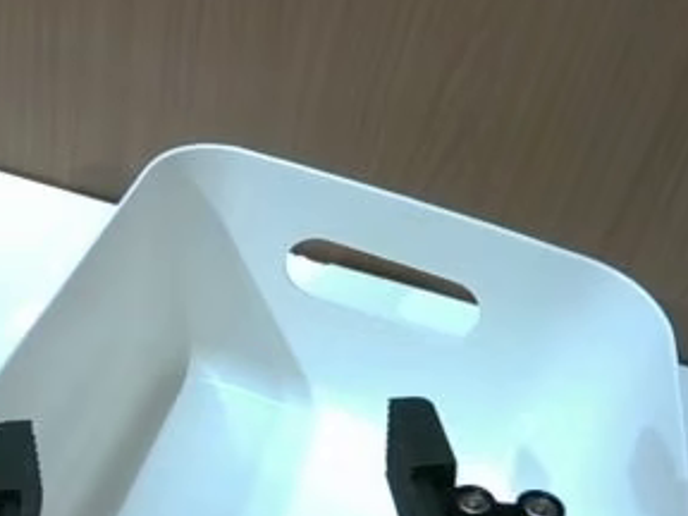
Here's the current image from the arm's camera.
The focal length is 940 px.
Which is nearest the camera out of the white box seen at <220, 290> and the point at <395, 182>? The white box seen at <220, 290>.
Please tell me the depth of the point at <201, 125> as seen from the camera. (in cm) 46.8 centimeters.
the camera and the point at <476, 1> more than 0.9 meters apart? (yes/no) No.
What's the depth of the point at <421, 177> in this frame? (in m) 0.469 meters.
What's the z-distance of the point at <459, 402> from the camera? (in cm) 41.6 centimeters.
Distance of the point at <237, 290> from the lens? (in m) 0.406 meters.
